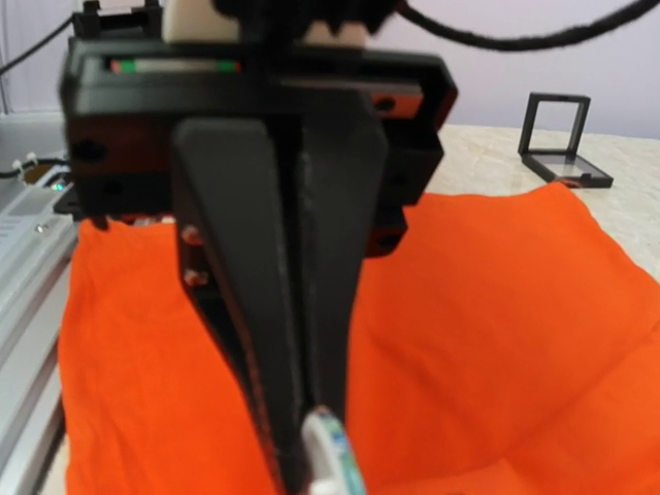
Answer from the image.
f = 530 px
[request] From the camera, how far is the spot at pixel (x=165, y=479) (centimeters)? No need to be exact. Just the number.
[reply] 19
[request] Is it the spot at pixel (x=579, y=72) or the spot at pixel (x=195, y=261) that's closer to the camera?
[reply] spot at pixel (x=195, y=261)
[request] Range to the spot at pixel (x=303, y=451) (centimeters)? No need to be exact. Just the number.
[reply] 9
[request] Please tell me the depth of the spot at pixel (x=314, y=198) as seen from the camera. In centimeters, please. No need to be exact. Just the number.
[reply] 11
[request] Estimate the camera's range to the spot at pixel (x=64, y=427). In centimeters, please. No need to be exact. Just the number.
[reply] 22
[request] How far is it from the spot at pixel (x=579, y=72) over to the spot at pixel (x=165, y=479) (centimeters)? No need to be exact. Just the number.
[reply] 69
[request] Find the depth of the spot at pixel (x=53, y=77). In centimeters, please. No need to be exact. Just the number.
[reply] 62
